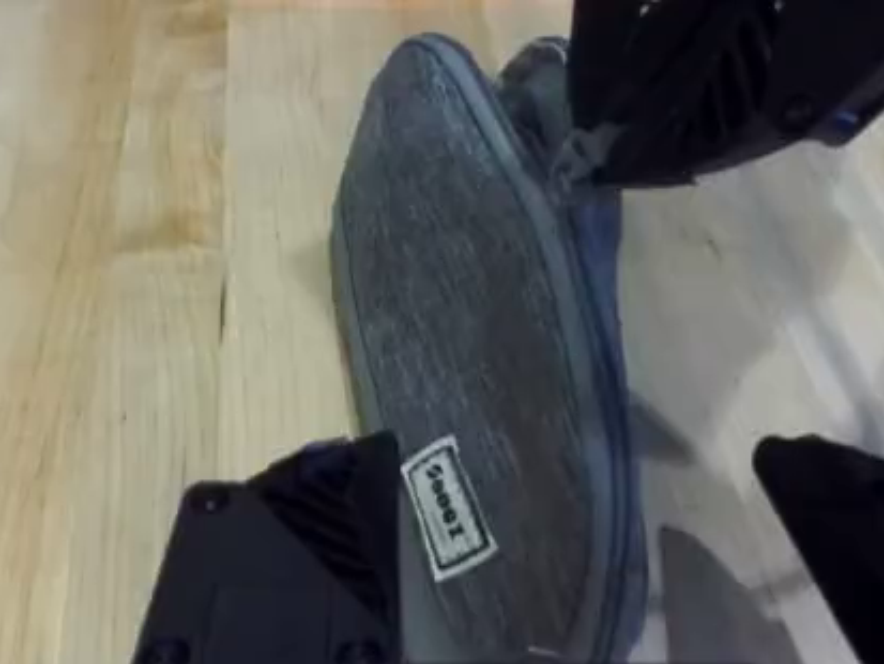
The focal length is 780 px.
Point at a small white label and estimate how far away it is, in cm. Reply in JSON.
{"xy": [459, 542], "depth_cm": 21.4}
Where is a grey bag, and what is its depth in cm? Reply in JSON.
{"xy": [474, 260], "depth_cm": 22.3}
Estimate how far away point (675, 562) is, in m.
0.261
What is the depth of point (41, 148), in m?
0.352
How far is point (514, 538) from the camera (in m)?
0.197
